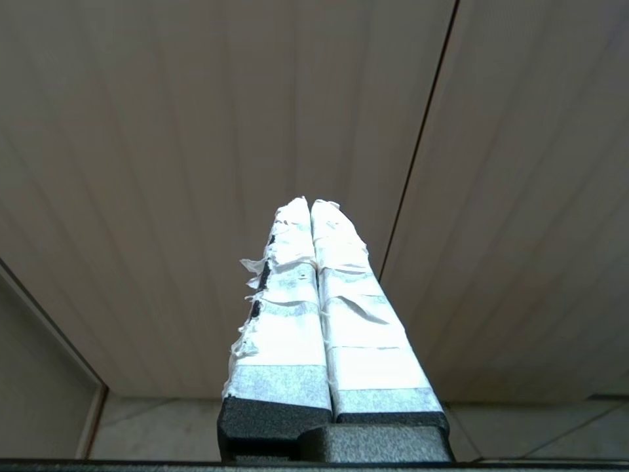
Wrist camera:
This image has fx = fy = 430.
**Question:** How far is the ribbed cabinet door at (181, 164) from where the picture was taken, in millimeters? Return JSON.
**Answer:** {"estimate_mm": 342}

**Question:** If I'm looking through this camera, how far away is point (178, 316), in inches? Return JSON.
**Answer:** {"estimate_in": 20.8}

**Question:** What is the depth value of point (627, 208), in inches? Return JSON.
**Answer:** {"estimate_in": 15.9}

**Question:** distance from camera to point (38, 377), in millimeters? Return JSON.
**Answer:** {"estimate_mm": 566}

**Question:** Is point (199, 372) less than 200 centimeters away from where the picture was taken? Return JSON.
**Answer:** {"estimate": true}

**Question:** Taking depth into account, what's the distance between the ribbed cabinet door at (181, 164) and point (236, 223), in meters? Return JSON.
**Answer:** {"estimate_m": 0.082}

